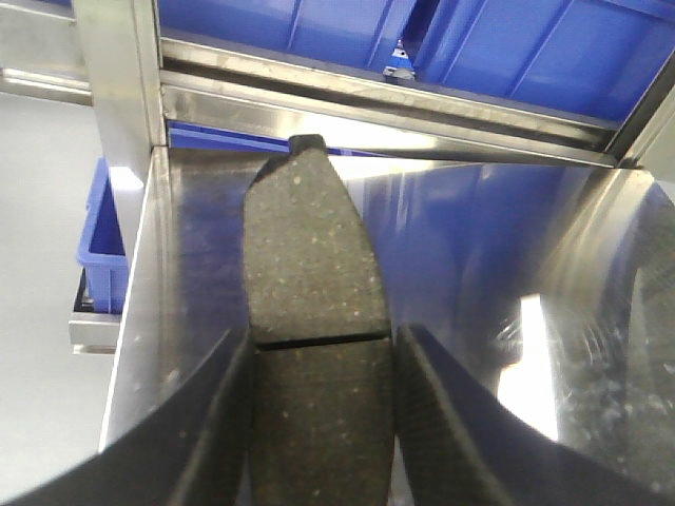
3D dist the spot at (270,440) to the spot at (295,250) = 4 cm
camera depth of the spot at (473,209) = 58 cm
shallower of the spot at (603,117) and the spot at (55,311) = the spot at (603,117)
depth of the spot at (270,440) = 11 cm
